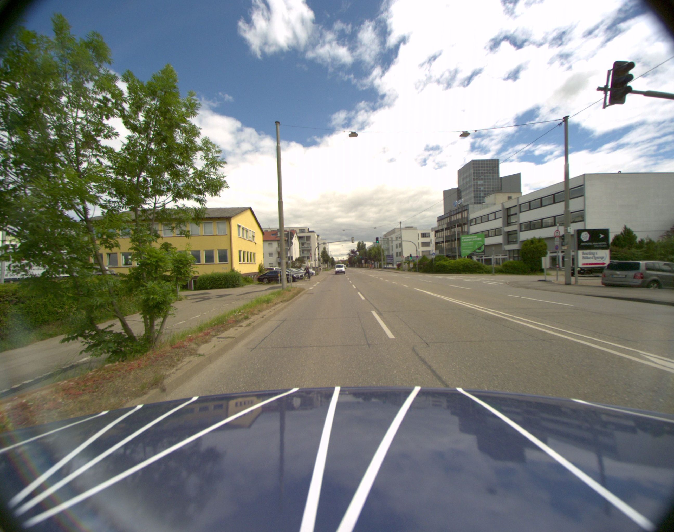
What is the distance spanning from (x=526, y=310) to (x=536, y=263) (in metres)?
27.5

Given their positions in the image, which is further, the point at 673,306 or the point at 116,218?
the point at 673,306

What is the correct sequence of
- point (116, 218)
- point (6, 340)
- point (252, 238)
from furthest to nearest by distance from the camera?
1. point (252, 238)
2. point (6, 340)
3. point (116, 218)

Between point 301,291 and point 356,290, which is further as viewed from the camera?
point 356,290

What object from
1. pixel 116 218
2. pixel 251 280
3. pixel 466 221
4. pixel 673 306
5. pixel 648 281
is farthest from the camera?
pixel 466 221

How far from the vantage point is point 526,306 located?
8692mm

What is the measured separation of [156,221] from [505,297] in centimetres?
1352

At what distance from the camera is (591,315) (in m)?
7.14

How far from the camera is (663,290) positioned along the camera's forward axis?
11.5 metres

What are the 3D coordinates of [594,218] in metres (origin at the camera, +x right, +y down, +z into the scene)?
(35.61, -7.00, 32.88)

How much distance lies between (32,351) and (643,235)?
5904 cm

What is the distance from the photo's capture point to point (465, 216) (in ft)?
194

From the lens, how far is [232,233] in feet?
91.5

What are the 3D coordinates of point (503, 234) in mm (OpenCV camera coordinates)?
(33407, -6905, 47764)

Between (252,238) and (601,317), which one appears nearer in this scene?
(601,317)

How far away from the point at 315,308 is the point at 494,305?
6832mm

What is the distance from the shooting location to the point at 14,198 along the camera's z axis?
2919mm

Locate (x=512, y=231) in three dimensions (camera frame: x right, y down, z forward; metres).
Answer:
(34.93, -7.55, 47.56)

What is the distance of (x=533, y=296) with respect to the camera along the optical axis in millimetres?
11544

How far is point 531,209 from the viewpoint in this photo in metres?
41.5

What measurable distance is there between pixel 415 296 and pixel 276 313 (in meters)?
6.98

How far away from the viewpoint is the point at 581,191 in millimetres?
37515

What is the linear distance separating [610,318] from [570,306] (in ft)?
7.13
